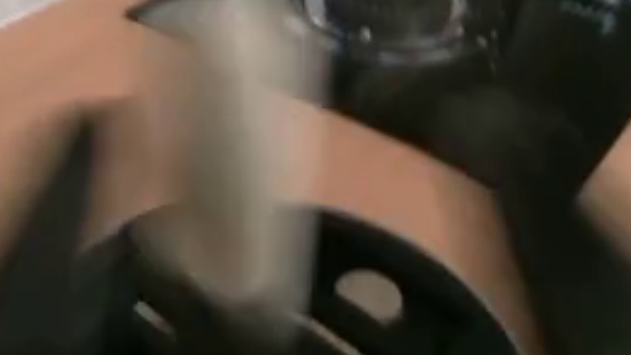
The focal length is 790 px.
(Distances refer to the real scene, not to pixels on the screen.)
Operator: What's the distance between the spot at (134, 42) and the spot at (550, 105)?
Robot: 369mm
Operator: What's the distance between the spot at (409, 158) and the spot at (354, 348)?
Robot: 407mm
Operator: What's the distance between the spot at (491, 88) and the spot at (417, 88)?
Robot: 64mm
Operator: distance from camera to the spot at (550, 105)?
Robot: 679mm
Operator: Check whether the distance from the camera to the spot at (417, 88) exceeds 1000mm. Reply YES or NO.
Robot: NO
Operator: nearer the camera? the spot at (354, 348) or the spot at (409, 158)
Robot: The spot at (354, 348)
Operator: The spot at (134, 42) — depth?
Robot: 713mm
